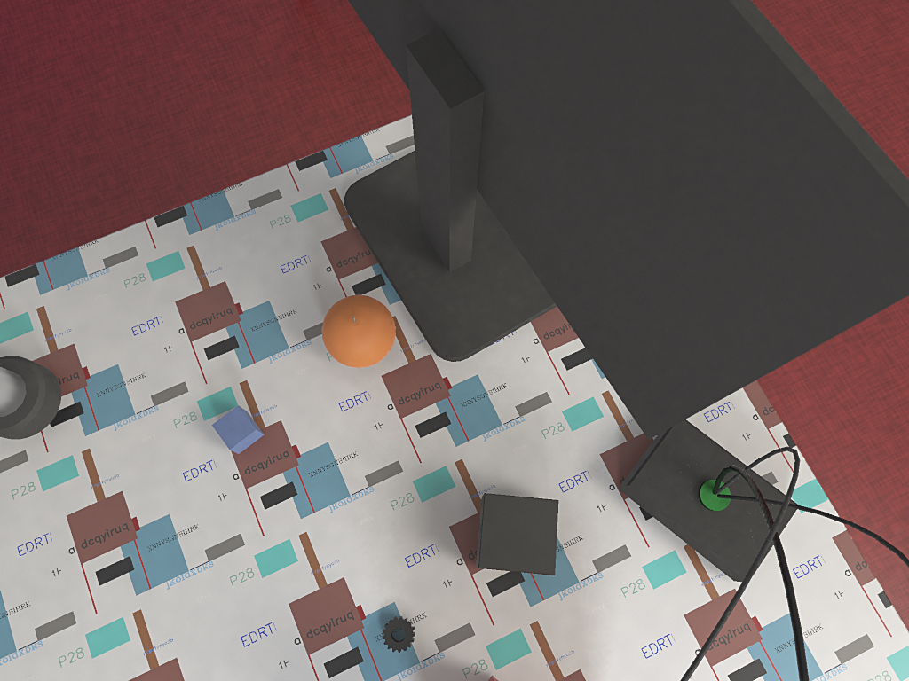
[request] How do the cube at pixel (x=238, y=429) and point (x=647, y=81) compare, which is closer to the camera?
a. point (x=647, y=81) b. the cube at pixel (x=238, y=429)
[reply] a. point (x=647, y=81)
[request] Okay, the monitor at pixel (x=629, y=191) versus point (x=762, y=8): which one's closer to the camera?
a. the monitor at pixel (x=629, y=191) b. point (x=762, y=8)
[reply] a. the monitor at pixel (x=629, y=191)
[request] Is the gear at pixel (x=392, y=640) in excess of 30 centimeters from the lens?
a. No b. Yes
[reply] b. Yes
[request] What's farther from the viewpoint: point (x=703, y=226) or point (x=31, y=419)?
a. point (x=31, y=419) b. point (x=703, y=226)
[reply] a. point (x=31, y=419)
